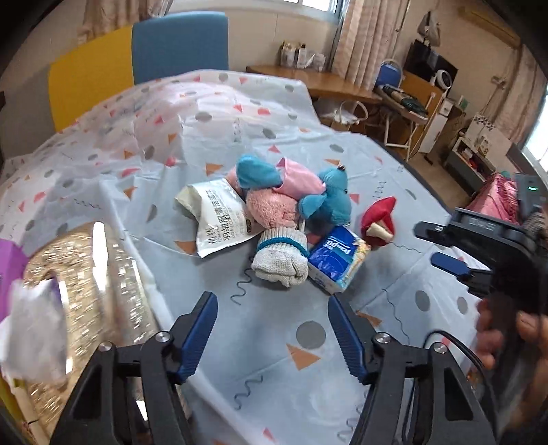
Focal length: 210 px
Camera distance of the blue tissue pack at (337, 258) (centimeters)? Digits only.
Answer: 22.3
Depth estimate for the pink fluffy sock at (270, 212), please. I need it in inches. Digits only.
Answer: 8.4
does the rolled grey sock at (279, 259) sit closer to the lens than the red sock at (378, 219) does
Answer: yes
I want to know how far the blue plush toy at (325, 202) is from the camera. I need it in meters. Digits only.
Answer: 0.239
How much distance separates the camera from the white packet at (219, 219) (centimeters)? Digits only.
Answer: 22.7
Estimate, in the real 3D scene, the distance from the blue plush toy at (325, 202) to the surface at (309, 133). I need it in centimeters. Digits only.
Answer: 27.9
